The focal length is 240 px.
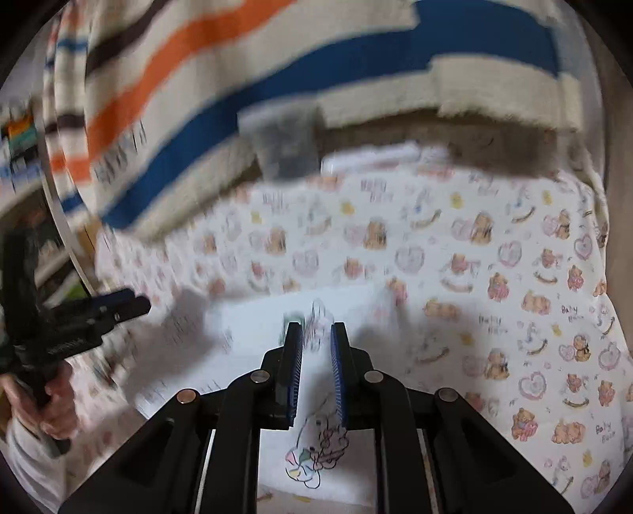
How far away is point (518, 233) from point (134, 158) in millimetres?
554

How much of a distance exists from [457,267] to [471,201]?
78 millimetres

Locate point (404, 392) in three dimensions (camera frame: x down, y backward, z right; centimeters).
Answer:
(4.0, -6.7, 2.8)

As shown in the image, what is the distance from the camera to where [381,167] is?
0.26 metres

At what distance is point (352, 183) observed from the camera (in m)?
0.27

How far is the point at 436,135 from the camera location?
0.29 metres

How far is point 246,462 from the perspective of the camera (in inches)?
1.67

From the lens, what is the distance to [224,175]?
0.987 ft

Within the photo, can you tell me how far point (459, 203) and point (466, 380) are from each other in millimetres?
187

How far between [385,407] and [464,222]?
0.25 meters

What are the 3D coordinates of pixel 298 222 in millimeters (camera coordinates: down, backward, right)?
(-57, -308, -24)

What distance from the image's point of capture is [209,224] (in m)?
0.35

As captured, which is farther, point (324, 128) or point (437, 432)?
point (324, 128)

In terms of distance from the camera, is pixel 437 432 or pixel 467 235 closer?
pixel 437 432

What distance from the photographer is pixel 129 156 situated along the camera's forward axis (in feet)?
0.91

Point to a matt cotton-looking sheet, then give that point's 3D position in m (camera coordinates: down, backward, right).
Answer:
(495, 277), at (0.012, -0.230, 0.209)

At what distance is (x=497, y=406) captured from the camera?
0.465ft

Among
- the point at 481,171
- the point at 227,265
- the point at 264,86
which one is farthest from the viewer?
the point at 227,265
